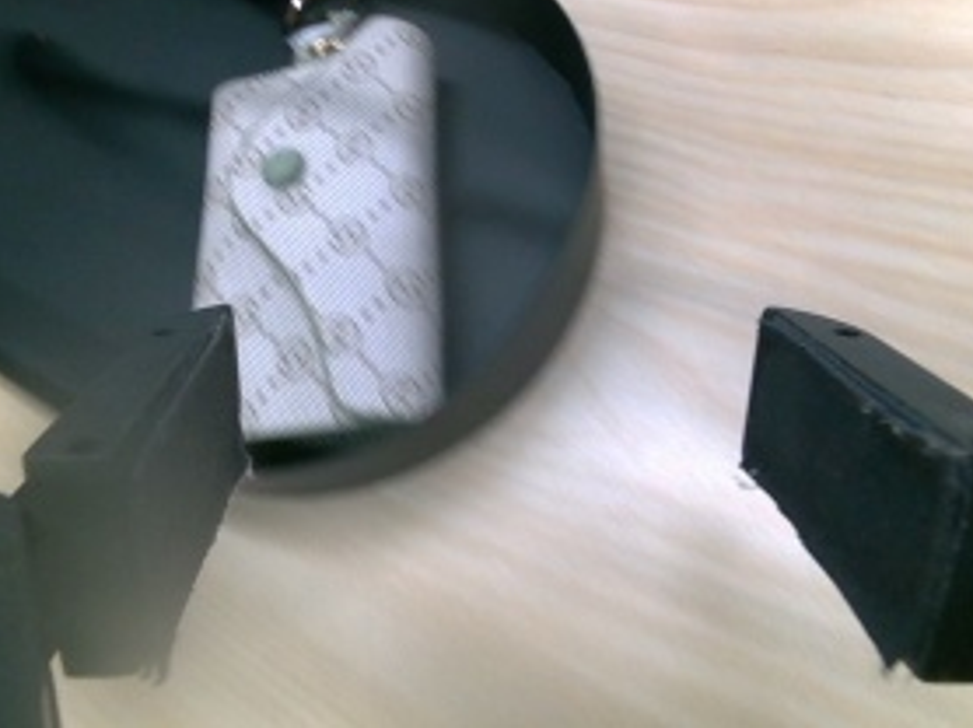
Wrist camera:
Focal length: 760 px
the grey patterned key pouch physical width: 59 millimetres
the grey patterned key pouch observed depth: 178 millimetres
